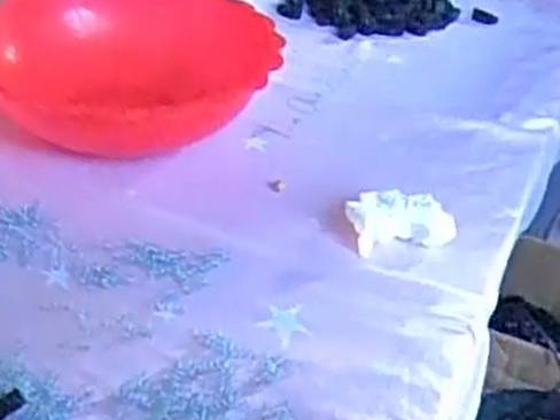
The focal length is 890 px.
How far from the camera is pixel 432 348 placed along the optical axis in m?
0.54

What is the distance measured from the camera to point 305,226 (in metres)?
0.66

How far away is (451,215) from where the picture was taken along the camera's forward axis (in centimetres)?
64.7

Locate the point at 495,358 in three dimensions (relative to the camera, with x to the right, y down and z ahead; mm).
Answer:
(246, 170, 1014)

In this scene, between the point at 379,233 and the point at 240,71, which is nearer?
the point at 379,233

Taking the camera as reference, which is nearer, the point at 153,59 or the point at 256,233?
the point at 256,233

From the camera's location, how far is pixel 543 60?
906 millimetres

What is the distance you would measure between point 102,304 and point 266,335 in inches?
4.22

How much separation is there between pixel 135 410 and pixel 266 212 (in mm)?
229

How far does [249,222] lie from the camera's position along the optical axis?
656mm

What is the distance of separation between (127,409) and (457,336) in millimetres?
207

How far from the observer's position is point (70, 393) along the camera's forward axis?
485 millimetres

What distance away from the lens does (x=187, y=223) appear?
2.080 ft

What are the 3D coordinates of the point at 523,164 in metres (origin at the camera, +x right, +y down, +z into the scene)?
(0.199, -0.036, 0.742)

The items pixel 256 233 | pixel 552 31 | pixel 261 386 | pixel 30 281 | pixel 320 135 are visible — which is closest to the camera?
pixel 261 386

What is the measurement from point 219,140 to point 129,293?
0.19m

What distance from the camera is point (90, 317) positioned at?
0.55 m

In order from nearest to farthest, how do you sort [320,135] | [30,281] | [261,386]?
1. [261,386]
2. [30,281]
3. [320,135]

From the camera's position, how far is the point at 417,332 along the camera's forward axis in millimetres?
547

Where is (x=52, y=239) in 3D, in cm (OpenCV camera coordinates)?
(-15.7, 2.0, 60.7)

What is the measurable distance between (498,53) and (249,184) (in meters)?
0.34

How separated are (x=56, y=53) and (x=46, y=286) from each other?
1.040 feet
